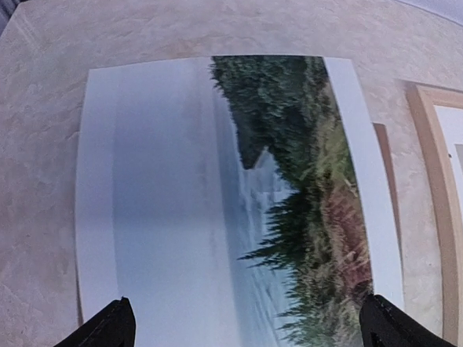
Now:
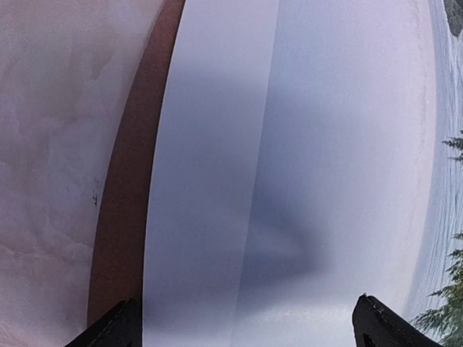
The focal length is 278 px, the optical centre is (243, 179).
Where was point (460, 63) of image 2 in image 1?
[255, 189]
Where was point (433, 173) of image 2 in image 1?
[233, 282]
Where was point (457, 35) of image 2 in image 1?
[252, 166]
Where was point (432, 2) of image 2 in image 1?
[223, 153]
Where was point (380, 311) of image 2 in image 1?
on the gripper
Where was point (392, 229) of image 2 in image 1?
[206, 321]
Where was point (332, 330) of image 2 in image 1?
out of view
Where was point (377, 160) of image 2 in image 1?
[181, 287]
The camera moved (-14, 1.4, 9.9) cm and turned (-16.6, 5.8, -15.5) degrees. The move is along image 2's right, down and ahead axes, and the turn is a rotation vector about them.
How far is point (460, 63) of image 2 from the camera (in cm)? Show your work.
In image 1: (255, 189)
Lens distortion: too large to triangulate
Estimated depth ≈ 12.3 cm
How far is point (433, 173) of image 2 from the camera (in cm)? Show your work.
In image 1: (233, 282)
Lens distortion: too large to triangulate
Estimated depth ≈ 12.0 cm
